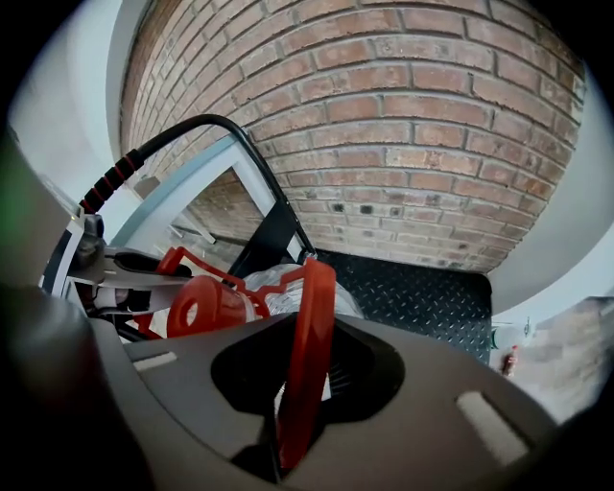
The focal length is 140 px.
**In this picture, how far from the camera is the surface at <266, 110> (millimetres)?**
272

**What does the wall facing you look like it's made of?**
It seems to be made of reddish-brown bricks with pale mortar between them.

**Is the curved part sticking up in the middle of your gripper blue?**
No, that curved part is red.

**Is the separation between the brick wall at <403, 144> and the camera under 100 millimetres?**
no

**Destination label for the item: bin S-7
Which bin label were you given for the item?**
Bin S-7

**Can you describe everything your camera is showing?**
A wide, round-edged view shows red and grey gripper parts close to the camera, in front of a curved-looking brick wall. A black textured platform with a diamond pattern and a black bent handle sit between them. Pale surfaces appear along the sides.

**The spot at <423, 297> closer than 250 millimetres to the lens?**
no

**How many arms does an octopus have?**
Eight arms

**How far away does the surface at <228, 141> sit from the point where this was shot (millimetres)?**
289

